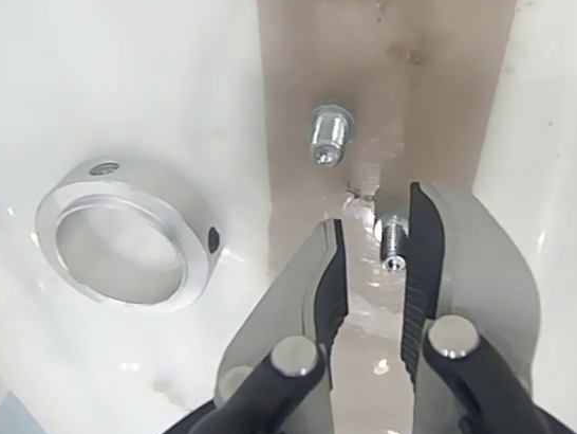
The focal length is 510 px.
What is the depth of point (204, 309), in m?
0.175
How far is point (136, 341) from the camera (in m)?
0.185
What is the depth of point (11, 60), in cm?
12.4
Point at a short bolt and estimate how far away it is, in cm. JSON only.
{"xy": [327, 133], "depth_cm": 13.2}
